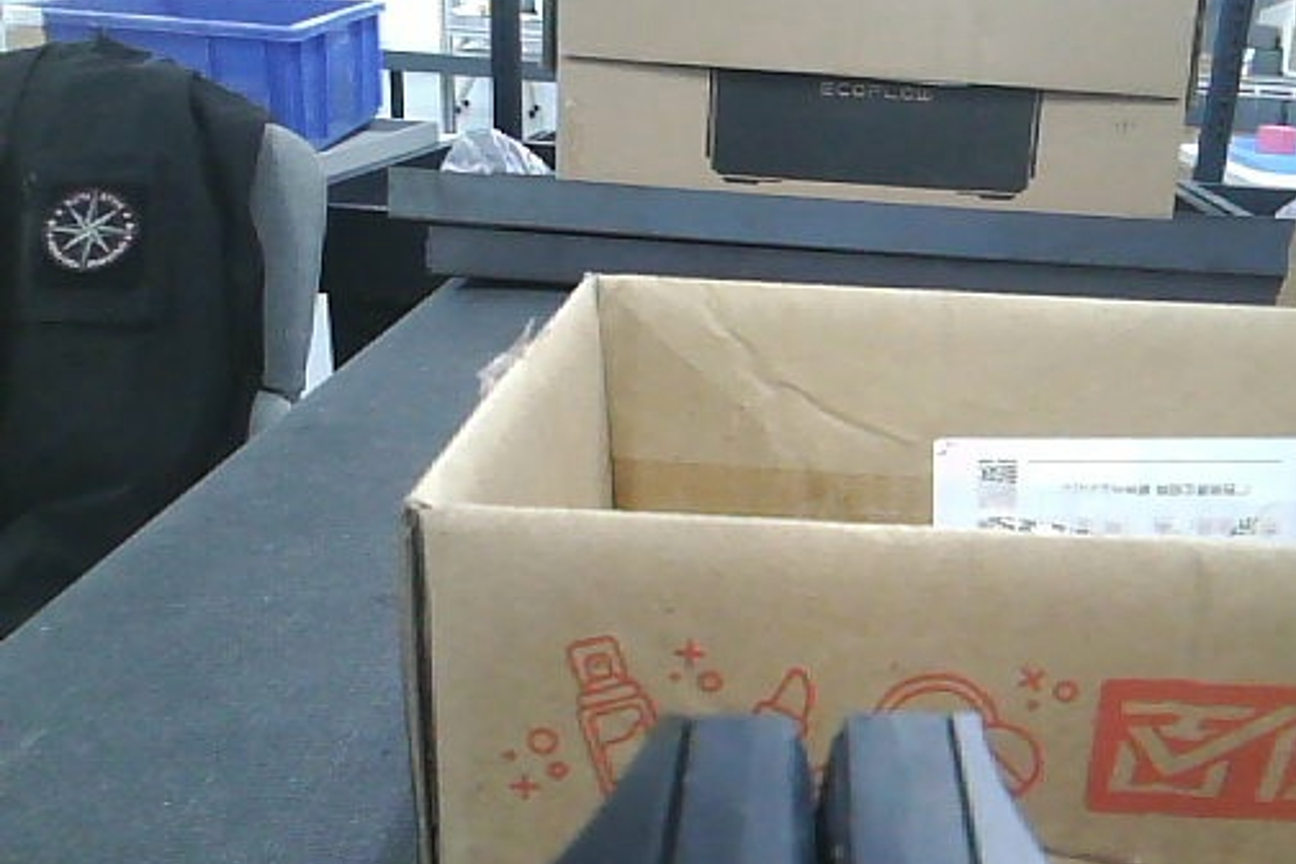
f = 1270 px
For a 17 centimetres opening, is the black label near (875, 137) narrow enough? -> Yes
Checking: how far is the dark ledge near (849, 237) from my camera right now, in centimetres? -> ~93.5 centimetres
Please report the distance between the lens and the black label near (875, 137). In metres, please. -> ~0.940 metres
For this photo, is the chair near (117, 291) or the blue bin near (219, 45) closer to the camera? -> The chair
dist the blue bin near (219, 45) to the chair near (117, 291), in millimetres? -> ~436 millimetres
